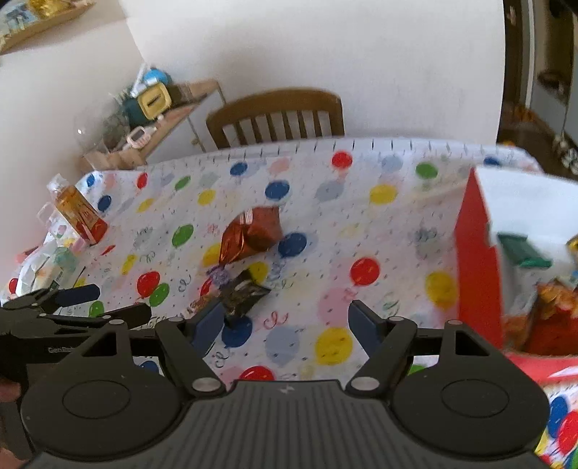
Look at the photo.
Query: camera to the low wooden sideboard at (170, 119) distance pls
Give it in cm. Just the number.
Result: 87.7
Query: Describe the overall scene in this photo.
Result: A table covered with a light cloth patterned with colourful spots fills most of the view, with a couple of small packets lying on it and an open red box holding more items at the right. Behind it are a wooden chair, a low piece of wooden furniture with objects on top, and a pale wall. Black gripper parts show along the bottom and left edge.
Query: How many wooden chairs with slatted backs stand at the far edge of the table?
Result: One
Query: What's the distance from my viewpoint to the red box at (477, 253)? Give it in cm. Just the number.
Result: 21.5
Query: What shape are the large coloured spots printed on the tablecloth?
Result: Round
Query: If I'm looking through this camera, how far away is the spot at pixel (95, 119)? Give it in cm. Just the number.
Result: 73.4
